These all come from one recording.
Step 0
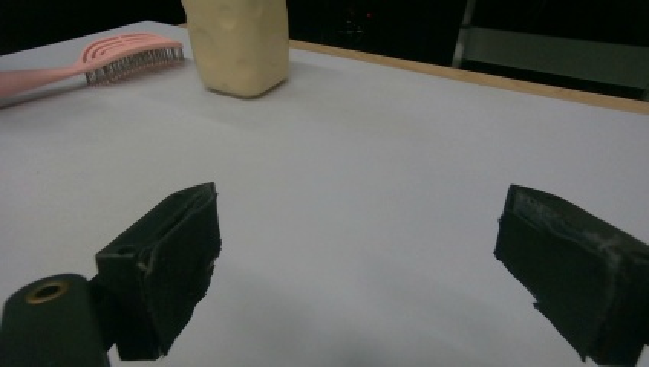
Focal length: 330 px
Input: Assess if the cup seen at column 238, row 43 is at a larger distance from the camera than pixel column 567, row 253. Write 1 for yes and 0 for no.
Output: 1
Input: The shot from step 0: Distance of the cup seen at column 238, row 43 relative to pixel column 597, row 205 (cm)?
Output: 31.8 centimeters.
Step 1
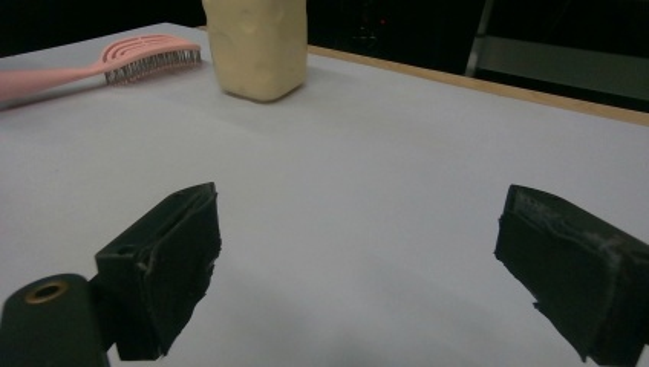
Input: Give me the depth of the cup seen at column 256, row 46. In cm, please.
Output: 31.1 centimeters.
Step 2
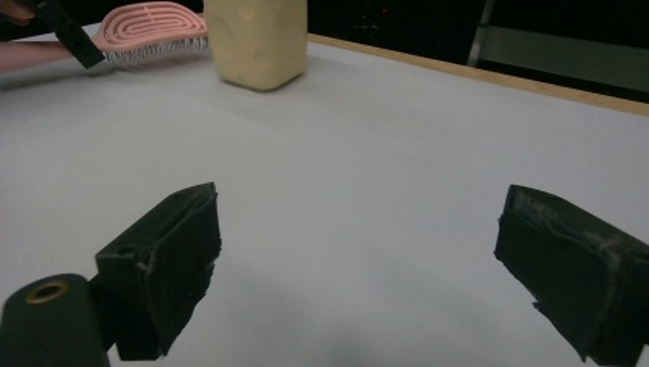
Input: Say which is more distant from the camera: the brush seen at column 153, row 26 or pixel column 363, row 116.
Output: The brush seen at column 153, row 26.
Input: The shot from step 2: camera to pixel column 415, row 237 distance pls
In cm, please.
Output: 19.8 centimeters.
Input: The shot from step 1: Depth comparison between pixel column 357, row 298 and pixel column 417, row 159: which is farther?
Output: Pixel column 417, row 159.
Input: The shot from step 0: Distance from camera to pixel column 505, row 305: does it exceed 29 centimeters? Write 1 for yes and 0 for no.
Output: 0
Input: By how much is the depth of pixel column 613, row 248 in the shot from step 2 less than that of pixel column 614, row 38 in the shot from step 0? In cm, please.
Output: 122.2 centimeters.
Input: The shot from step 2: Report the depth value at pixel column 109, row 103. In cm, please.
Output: 32.1 centimeters.
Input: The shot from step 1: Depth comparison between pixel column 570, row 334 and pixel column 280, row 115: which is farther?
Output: Pixel column 280, row 115.
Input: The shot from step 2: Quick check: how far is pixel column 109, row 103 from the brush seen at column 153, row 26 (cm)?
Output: 12.4 centimeters.
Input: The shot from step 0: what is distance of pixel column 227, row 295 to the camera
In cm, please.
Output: 17.3 centimeters.
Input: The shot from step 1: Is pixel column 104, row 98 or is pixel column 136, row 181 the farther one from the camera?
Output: Pixel column 104, row 98.
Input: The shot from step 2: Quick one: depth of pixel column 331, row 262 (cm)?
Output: 18.4 centimeters.
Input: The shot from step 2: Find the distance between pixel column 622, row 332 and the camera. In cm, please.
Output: 6.2 centimeters.
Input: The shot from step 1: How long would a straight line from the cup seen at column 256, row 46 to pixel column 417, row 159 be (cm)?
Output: 18.1 centimeters.
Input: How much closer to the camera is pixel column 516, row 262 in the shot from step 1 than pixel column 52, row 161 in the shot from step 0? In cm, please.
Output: 18.0 centimeters.
